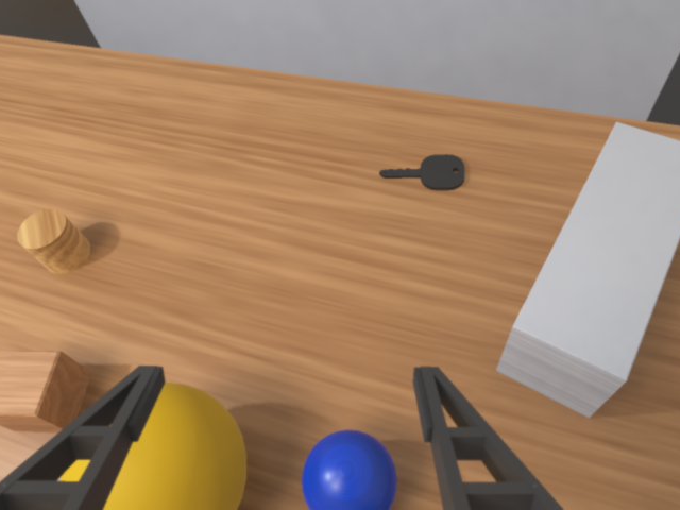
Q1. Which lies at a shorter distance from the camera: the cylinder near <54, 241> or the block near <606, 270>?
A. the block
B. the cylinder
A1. A.

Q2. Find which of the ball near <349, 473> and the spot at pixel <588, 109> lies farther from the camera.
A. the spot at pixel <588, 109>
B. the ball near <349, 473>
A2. A.

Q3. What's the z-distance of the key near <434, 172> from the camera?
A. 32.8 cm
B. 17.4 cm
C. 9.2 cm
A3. A.

